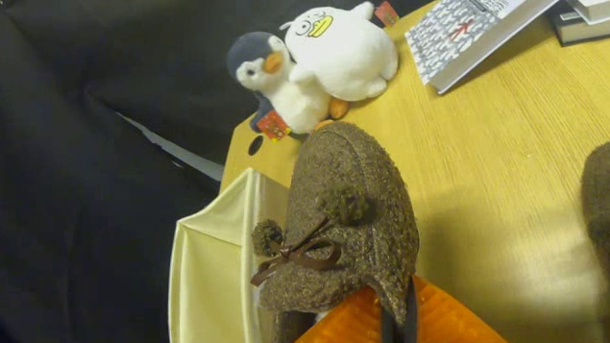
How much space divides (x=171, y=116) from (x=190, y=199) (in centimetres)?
31.4

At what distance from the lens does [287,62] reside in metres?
0.48

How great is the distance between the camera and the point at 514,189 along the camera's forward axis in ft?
0.89

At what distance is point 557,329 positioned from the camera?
17.6cm

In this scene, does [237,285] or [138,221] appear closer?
[237,285]

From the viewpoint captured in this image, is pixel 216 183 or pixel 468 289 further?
pixel 216 183

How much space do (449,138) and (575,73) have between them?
19.1cm

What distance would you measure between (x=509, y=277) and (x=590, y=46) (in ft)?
1.12

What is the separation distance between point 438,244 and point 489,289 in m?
0.08

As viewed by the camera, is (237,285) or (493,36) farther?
(237,285)

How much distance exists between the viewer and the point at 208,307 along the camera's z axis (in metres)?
0.37

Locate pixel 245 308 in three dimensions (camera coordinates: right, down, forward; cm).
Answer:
(-5.1, 11.4, 21.2)

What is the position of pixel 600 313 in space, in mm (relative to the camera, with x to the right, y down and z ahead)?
(233, 150, 150)

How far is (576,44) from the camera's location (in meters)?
0.26

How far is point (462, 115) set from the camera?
0.36 m

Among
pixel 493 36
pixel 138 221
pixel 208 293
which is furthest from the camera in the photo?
pixel 138 221

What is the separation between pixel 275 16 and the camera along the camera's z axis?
70.7 centimetres

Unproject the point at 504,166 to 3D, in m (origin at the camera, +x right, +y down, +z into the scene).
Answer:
(0.211, -0.004, 0.288)

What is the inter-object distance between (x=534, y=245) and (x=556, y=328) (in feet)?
0.32

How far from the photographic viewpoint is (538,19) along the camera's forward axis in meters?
0.31

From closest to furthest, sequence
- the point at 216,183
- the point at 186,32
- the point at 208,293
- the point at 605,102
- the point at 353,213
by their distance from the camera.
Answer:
the point at 353,213, the point at 605,102, the point at 208,293, the point at 186,32, the point at 216,183

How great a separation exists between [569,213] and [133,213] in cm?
101.8

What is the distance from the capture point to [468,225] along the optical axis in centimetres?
29.7
